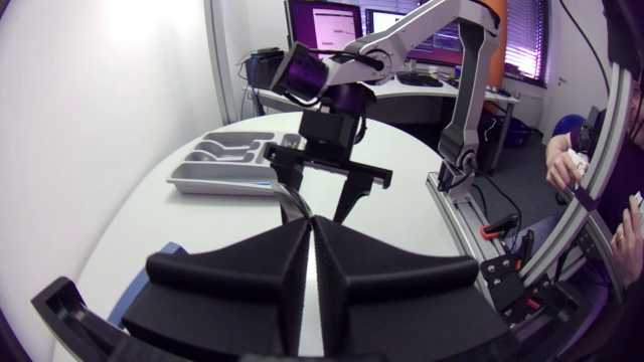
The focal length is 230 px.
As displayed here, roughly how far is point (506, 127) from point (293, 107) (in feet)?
5.50

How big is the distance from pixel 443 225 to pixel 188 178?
68.3 centimetres

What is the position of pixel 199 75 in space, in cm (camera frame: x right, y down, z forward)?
(-60.3, -47.1, 105.0)

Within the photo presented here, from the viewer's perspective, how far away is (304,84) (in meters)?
0.26

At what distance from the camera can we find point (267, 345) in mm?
27

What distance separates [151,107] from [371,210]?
0.84 meters

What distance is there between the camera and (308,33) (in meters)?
1.16

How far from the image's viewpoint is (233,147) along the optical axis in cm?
71.1

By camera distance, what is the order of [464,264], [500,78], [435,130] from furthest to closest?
[435,130] → [500,78] → [464,264]

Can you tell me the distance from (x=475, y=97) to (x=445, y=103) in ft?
5.95

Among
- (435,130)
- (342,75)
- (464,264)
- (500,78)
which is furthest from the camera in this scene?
(435,130)

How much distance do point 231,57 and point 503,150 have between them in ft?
9.23

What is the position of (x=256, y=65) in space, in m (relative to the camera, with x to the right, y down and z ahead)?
(-0.348, -0.606, 1.287)

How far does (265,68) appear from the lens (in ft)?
4.17

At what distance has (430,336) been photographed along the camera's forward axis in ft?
0.09

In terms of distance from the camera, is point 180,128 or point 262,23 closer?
point 180,128

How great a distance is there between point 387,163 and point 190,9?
117.8cm

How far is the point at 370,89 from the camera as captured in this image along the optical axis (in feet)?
0.99

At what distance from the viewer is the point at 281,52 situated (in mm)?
1344

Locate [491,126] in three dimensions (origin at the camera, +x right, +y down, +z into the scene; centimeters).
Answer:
(133.8, -28.2, 130.3)

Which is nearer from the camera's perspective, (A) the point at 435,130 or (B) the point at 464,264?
(B) the point at 464,264

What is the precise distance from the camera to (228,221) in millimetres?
474
